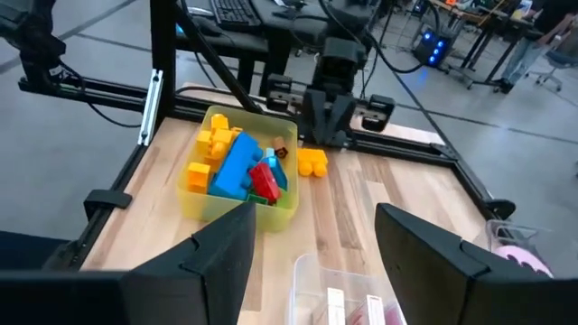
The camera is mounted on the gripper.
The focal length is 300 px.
Question: Can you see if the blue block located at (272, 161) is left of the fingertips? Yes or no?
Answer: yes

Question: I need the approach-axis distance from the fingertips to the blue block located at (272, 161). I need it in cm. No need to be exact. Digits only.
Answer: 39

